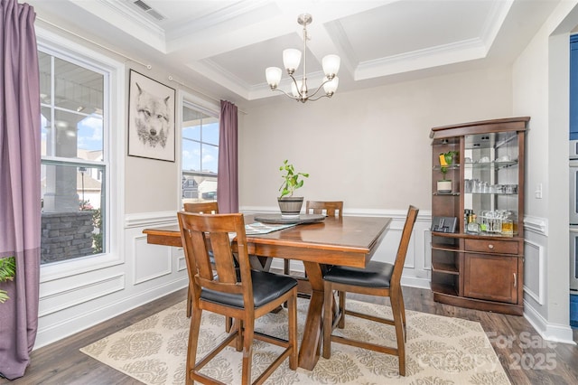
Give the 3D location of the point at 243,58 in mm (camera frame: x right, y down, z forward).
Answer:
(-519, -1527, 3223)

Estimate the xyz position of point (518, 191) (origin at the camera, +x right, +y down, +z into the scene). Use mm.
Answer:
(2108, -12, 2596)

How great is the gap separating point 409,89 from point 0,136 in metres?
3.83

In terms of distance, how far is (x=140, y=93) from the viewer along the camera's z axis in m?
2.86

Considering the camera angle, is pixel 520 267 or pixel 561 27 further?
pixel 520 267

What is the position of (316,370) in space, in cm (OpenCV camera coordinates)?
(17, 111, 176)

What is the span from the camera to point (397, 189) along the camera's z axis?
3.53 m

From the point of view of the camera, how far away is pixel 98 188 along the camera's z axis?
261 cm

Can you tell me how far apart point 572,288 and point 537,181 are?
34.2 inches

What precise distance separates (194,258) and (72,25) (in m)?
2.23

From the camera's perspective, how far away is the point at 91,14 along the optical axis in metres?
2.15

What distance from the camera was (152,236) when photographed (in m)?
1.88

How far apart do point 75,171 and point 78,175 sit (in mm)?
44

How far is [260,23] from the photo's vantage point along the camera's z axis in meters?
2.32

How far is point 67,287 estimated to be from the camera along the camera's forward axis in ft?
7.38

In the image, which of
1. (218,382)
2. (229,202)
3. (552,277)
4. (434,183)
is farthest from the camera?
(229,202)

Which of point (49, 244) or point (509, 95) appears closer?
point (49, 244)

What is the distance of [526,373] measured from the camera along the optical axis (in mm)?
1743

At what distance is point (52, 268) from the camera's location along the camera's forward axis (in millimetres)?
2213

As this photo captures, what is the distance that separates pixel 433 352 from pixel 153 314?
7.77ft

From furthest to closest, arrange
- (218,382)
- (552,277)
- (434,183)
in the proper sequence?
(434,183), (552,277), (218,382)

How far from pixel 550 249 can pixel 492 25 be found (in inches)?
76.9

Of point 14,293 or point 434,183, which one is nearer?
point 14,293
